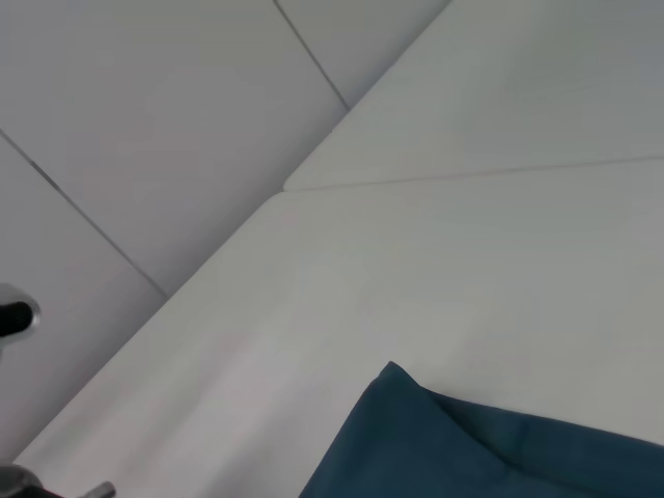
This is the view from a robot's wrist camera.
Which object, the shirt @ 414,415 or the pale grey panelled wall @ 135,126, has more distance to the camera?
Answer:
Looks like the pale grey panelled wall.
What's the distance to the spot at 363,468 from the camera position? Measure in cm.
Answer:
The camera is 36.1 centimetres from the spot at 363,468.
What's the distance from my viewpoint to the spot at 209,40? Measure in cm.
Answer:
The camera is 84.8 centimetres from the spot at 209,40.
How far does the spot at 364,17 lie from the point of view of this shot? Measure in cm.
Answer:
The depth is 96.7 centimetres.
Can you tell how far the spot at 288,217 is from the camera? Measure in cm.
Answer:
I'd say 76.8 centimetres.
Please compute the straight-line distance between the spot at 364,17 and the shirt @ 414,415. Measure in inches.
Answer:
Straight line: 29.6 inches.
